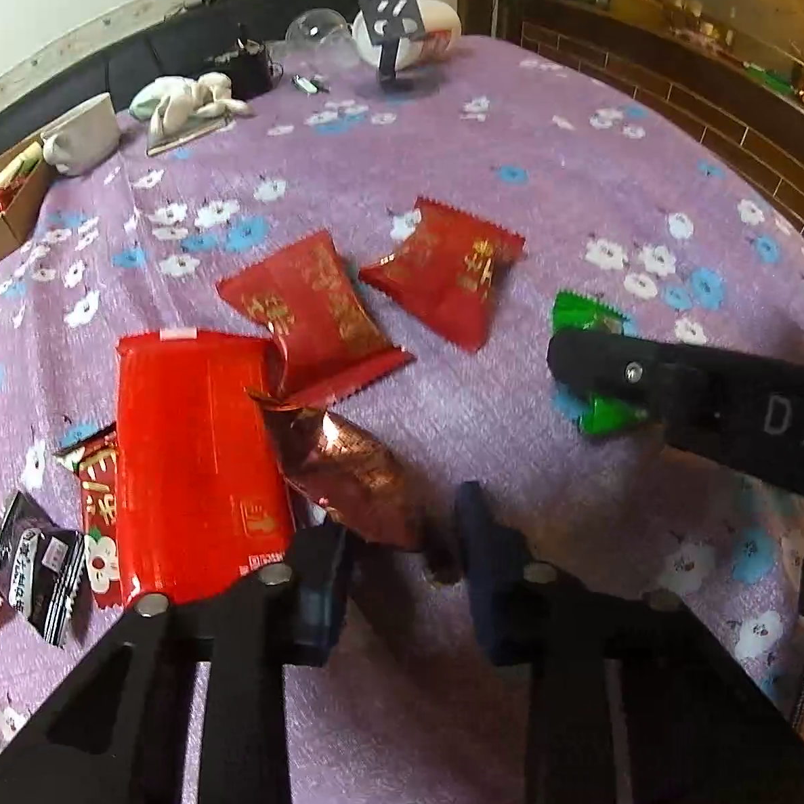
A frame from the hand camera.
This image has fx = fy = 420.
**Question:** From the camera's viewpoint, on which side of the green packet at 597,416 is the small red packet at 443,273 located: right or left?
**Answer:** left

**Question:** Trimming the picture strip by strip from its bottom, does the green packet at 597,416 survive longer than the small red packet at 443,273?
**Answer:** no

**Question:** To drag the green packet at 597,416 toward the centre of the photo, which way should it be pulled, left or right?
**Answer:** left

